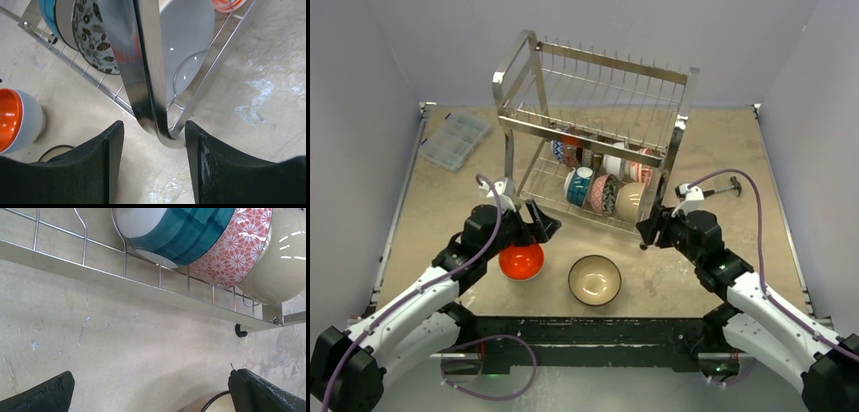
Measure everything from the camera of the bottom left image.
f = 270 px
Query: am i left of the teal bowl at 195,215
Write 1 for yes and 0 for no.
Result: 1
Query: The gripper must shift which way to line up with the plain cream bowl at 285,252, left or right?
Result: Right
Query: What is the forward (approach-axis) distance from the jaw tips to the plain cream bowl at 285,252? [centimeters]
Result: 15.8 centimeters
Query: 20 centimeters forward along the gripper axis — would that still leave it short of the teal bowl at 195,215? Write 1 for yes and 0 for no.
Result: 0
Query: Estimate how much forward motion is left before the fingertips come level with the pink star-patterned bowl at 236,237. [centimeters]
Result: 13.5 centimeters
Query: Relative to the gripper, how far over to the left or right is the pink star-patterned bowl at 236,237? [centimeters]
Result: Right 6.5 centimeters
